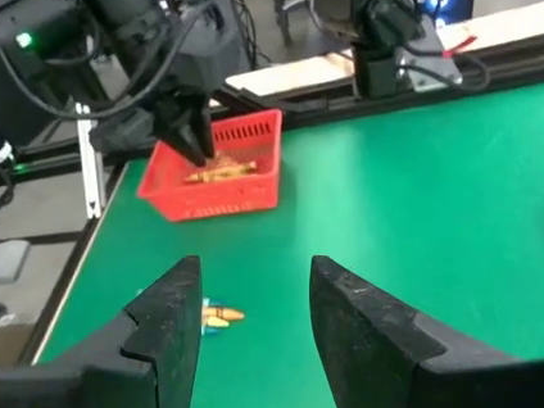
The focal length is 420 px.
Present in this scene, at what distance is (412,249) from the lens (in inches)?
14.56

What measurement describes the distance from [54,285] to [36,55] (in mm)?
259

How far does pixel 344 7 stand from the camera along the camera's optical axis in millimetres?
424

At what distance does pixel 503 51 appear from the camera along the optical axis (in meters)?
0.506

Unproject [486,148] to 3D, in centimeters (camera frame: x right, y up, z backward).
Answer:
(20.8, 5.5, -43.4)

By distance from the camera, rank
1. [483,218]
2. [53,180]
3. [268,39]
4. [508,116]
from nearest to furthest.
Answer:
[483,218], [508,116], [53,180], [268,39]

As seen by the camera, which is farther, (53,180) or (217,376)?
(53,180)

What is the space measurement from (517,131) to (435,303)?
21.7cm

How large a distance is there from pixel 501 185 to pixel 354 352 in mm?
369

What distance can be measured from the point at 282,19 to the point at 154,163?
8.013 ft

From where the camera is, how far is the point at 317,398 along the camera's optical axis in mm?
299

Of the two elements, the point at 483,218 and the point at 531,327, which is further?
the point at 483,218

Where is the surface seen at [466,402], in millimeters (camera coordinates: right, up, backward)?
(24, -25, -54)

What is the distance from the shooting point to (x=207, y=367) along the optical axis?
33.4cm

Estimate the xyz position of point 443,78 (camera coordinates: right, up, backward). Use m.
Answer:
(0.191, 0.141, -0.495)

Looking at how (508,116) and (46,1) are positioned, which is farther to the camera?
(508,116)

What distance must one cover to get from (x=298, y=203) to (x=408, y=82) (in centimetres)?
20.0

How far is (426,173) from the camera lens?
0.429m

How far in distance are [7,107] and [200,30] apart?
2.580 m

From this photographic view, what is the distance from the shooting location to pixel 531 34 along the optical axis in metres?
0.521

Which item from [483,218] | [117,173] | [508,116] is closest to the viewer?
[483,218]

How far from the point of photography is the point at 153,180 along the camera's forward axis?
1.505ft

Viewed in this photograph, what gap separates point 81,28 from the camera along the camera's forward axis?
32.2cm
